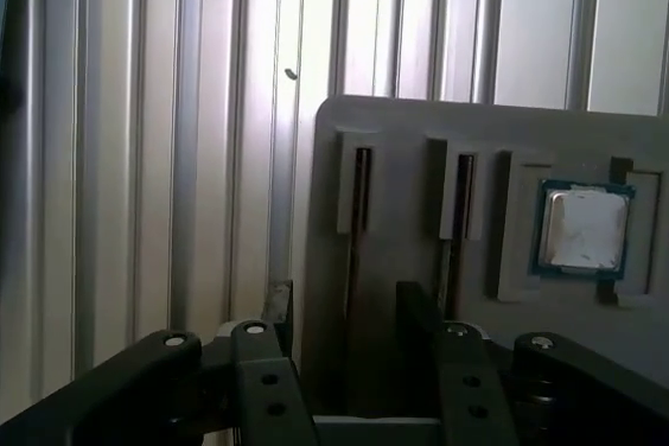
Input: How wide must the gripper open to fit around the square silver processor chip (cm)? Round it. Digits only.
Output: 3
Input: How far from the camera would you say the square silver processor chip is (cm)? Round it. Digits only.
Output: 17
